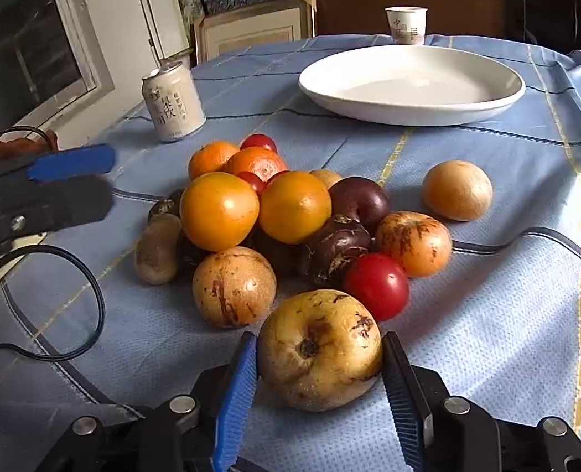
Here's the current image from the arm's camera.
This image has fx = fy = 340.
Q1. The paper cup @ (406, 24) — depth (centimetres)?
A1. about 47.4cm

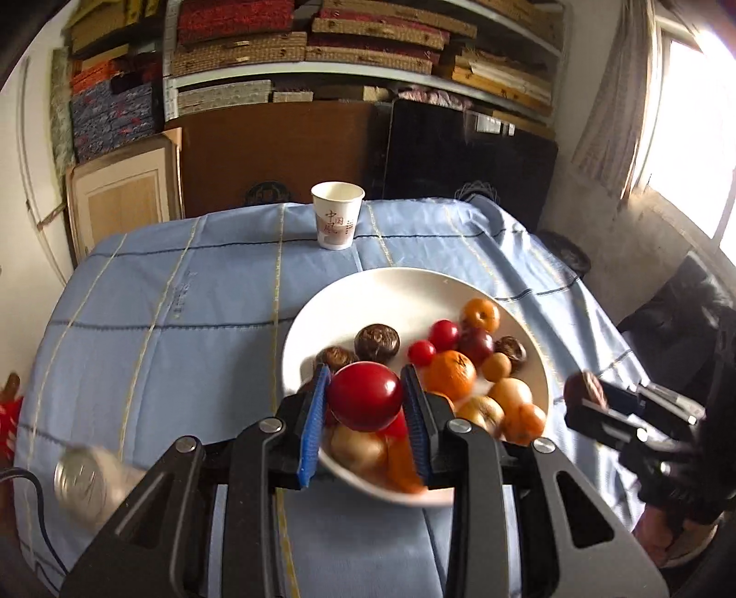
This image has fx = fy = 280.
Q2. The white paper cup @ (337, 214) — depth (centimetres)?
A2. about 36.3cm

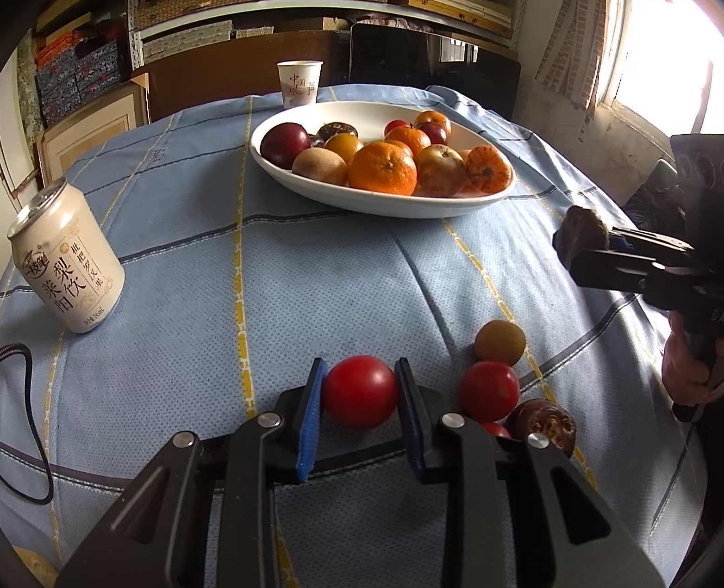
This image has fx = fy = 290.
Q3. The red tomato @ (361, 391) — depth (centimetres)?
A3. about 9.9cm

